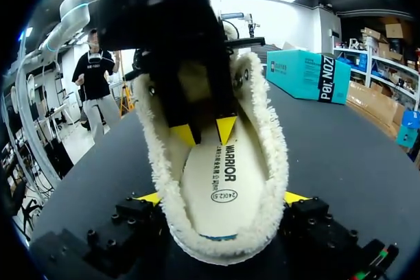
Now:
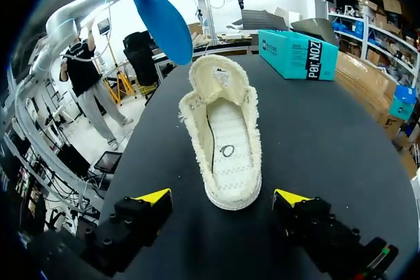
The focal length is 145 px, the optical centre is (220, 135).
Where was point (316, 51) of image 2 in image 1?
[329, 68]
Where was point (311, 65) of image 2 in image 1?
[324, 84]
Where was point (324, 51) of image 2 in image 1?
[337, 68]
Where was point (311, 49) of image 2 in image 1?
[325, 66]
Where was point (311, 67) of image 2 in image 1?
[324, 87]
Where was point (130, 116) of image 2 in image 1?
hidden
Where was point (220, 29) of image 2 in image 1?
hidden
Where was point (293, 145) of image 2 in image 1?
[317, 166]
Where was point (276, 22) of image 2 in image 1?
hidden
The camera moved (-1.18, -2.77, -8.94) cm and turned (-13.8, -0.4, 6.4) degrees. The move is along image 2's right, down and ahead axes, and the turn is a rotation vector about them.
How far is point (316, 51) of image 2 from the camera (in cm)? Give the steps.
Same point in image 1: (329, 68)
Lens distortion: too large to triangulate
Estimated depth ≈ 33.2 cm
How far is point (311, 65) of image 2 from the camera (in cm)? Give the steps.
Same point in image 1: (324, 84)
Lens distortion: too large to triangulate
Estimated depth ≈ 37.1 cm
